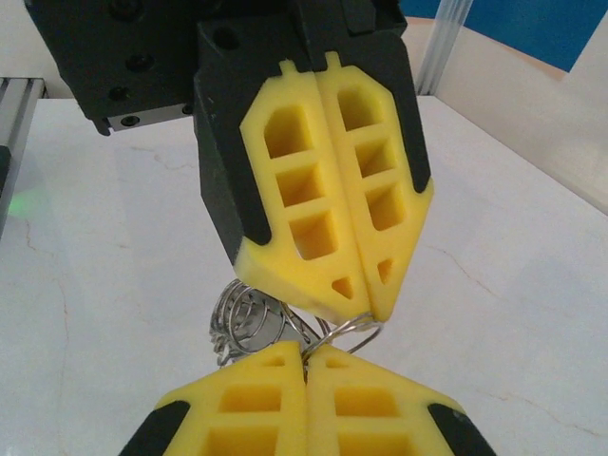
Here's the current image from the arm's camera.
How much is the distance from the surface at <587, 338> to the surface at <298, 171>?
A. 14.8 cm B. 23.7 cm C. 9.2 cm D. 38.1 cm
D
How far does the camera sit from the surface at <179, 156>?
A. 68.8 cm B. 45.6 cm C. 103.8 cm D. 156.6 cm
B
In this picture, how far from the camera is the surface at <216, 212>?
A. 17.6 cm B. 6.5 cm C. 10.7 cm
C
